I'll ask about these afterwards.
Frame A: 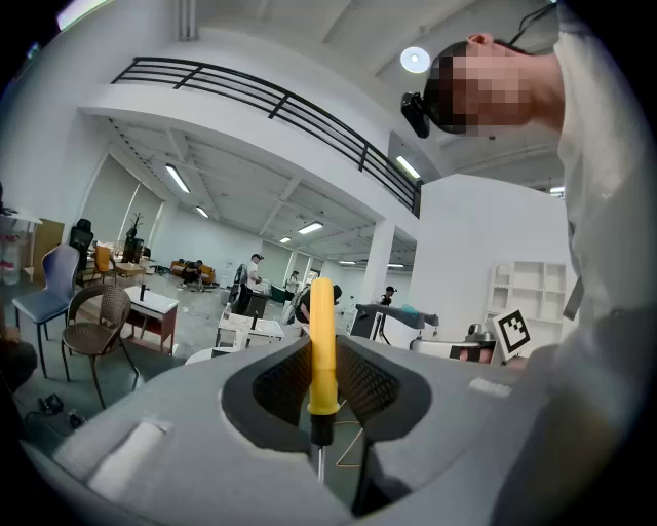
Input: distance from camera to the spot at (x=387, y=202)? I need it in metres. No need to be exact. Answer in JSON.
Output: {"estimate_m": 2.4}
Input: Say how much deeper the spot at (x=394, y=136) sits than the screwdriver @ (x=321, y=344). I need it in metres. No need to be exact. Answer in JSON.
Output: {"estimate_m": 2.9}
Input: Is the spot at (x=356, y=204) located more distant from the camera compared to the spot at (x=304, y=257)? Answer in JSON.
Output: {"estimate": false}
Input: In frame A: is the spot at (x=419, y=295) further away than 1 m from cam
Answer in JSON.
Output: {"estimate": true}
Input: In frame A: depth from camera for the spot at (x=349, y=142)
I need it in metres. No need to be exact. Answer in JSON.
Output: {"estimate_m": 2.2}
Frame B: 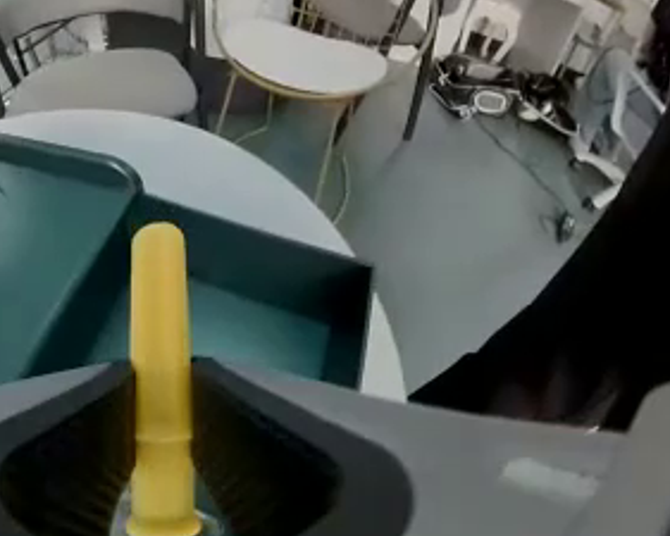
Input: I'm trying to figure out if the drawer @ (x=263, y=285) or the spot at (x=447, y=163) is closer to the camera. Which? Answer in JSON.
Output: {"estimate": "drawer @ (x=263, y=285)"}
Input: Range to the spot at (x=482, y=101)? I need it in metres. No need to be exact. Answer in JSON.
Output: {"estimate_m": 1.7}
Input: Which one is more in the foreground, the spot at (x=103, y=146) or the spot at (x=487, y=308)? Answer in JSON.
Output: {"estimate": "spot at (x=103, y=146)"}
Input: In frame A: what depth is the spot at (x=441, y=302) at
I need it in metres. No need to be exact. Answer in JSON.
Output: {"estimate_m": 2.1}
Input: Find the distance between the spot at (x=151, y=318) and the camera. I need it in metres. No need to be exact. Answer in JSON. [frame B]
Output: {"estimate_m": 0.1}
